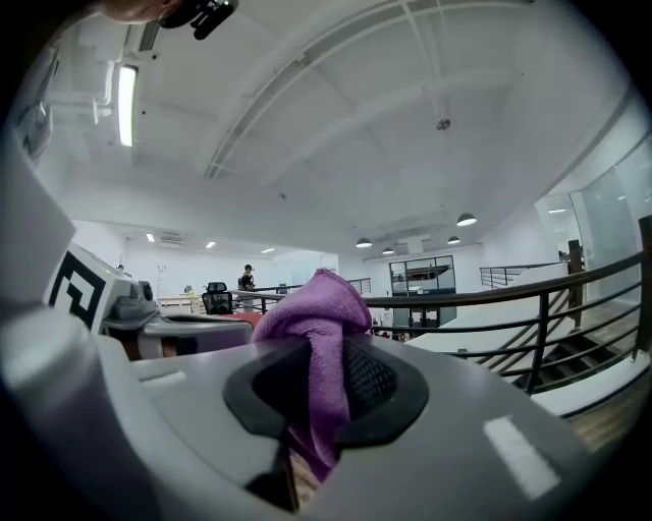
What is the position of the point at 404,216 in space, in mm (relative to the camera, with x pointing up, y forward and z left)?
(1451, 5285, -2778)

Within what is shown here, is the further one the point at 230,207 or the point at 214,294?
the point at 230,207

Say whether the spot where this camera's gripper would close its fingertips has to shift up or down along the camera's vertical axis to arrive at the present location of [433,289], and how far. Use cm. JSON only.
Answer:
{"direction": "down", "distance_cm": 166.5}

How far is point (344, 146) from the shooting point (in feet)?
8.388

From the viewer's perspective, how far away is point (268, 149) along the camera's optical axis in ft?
7.589

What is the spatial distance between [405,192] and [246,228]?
435.3cm

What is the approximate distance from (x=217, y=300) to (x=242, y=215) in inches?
76.77

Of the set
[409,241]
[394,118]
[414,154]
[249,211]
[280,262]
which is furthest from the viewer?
[280,262]

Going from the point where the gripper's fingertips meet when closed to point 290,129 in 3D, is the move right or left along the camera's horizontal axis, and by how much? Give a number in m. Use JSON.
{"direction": "left", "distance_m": 0.622}

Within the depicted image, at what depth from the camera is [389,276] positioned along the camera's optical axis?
795.1 centimetres

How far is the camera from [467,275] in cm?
566.6

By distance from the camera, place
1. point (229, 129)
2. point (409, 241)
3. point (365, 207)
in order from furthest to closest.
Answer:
1. point (409, 241)
2. point (365, 207)
3. point (229, 129)

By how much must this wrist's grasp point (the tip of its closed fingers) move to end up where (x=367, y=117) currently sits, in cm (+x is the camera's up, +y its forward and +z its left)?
(208.4, 166.8, -55.2)

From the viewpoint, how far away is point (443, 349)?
1743mm

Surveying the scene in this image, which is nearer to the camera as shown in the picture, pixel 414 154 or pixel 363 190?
pixel 414 154

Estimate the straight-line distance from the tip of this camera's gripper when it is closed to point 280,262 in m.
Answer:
8.877

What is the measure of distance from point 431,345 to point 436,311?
6.078 m

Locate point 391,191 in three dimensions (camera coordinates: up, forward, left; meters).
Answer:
(1.818, 4.038, -1.760)

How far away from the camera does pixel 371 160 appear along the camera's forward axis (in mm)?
2942

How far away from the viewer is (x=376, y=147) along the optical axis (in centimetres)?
257.7

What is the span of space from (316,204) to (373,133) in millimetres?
2704

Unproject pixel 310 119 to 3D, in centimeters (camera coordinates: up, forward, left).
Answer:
(205.8, 186.4, 30.3)

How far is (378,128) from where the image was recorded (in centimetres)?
214.2

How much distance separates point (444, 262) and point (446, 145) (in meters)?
6.000

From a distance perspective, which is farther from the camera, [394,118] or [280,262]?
[280,262]

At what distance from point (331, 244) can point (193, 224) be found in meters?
4.287

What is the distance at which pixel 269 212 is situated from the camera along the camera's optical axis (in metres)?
3.615
